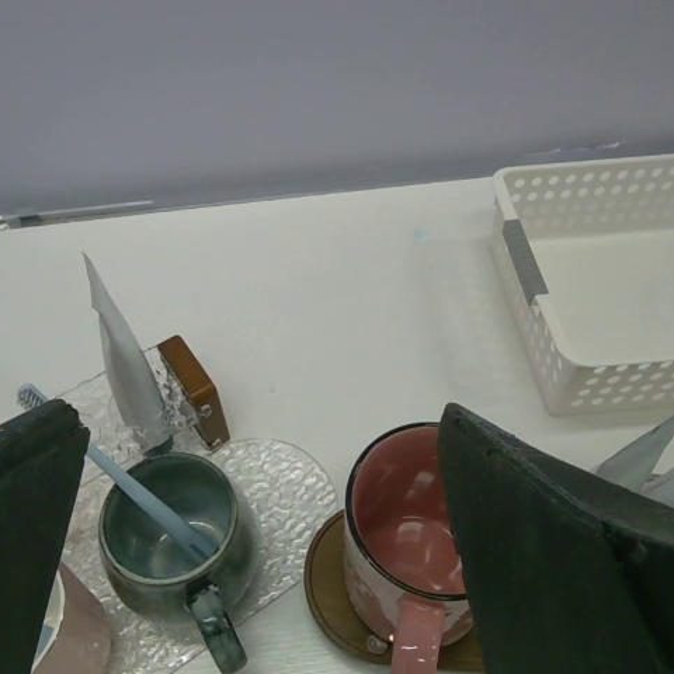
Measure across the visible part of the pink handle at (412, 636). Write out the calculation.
Physical span ≈ 1.9 cm
Edges: (395, 633), (439, 641)
Span in the image = √((439 − 395)² + (641 − 633)²) = 45 px
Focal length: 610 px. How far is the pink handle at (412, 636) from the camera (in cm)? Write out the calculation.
Distance from the camera = focal length × physical span ÷ span in the image = 610 × 1.9 ÷ 45 = 25.8 cm
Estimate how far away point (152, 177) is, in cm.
65.0
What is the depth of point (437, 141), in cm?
63.7
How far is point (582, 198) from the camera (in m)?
0.541
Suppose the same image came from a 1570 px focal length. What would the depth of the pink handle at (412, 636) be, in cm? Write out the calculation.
Distance from the camera = focal length × physical span ÷ span in the image = 1570 × 1.9 ÷ 45 = 66.3 cm
